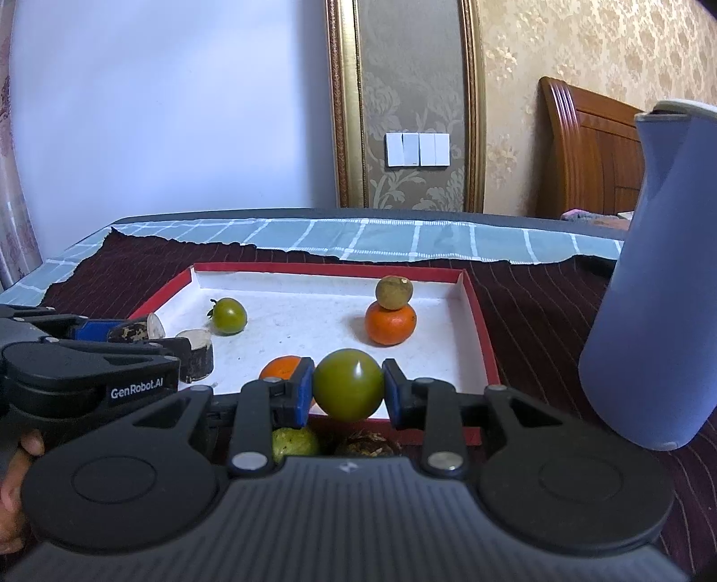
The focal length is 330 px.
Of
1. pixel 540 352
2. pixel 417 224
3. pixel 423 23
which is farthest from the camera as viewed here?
pixel 423 23

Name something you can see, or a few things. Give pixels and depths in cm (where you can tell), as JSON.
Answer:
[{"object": "round green tomato-like fruit", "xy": [347, 385], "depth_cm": 12.2}, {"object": "small brown-green fruit", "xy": [393, 292], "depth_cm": 26.2}, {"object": "tall matte blue jug", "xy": [658, 277]}, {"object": "upright dark stub", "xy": [196, 353]}]

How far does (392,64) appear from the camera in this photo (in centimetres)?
71.9

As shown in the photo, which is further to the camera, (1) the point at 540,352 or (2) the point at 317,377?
(1) the point at 540,352

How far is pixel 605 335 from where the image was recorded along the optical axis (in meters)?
0.20

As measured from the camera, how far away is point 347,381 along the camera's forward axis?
0.12m

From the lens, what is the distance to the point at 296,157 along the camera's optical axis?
90.7 cm

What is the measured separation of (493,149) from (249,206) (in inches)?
29.77

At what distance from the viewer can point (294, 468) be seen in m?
0.05

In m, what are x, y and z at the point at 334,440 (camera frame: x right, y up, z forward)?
(-0.008, -0.094, 0.186)

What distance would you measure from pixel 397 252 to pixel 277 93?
658 millimetres

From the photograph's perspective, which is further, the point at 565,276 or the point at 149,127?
the point at 149,127

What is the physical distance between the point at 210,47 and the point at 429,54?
622 mm

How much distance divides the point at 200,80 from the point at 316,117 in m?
0.38

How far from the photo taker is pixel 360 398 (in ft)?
0.40

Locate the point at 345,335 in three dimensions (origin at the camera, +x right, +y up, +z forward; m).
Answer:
(-0.001, -0.047, 0.299)

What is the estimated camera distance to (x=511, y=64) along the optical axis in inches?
29.51

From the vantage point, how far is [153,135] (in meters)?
0.84
